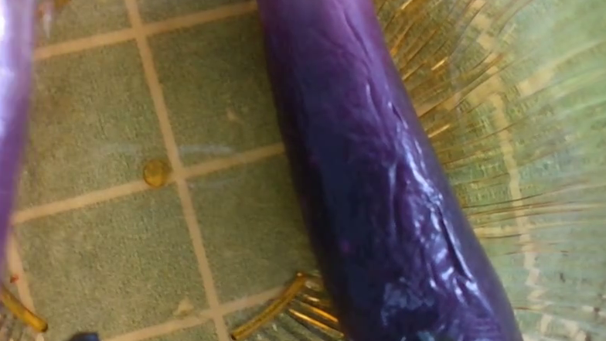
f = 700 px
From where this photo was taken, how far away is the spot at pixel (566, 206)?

~0.209 m

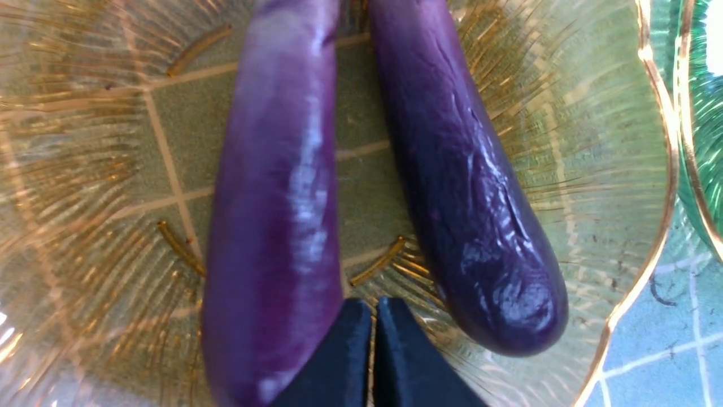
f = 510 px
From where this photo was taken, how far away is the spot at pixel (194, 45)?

~0.172 m

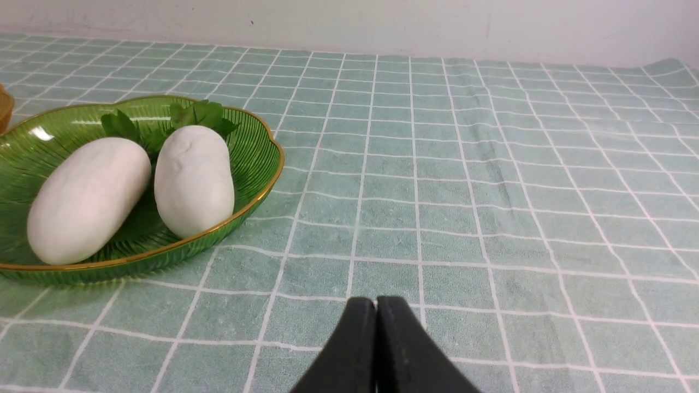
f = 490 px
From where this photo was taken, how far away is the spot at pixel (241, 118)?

~0.461 m

